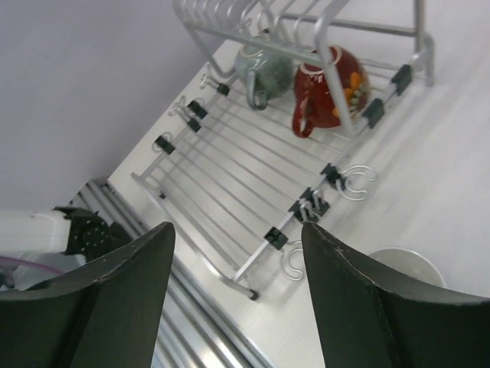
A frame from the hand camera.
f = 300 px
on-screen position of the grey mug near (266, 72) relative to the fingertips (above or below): above
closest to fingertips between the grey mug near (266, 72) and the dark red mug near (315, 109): the dark red mug
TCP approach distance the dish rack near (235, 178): 27.7 cm
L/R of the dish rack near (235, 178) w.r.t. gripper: left
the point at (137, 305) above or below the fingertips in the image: below
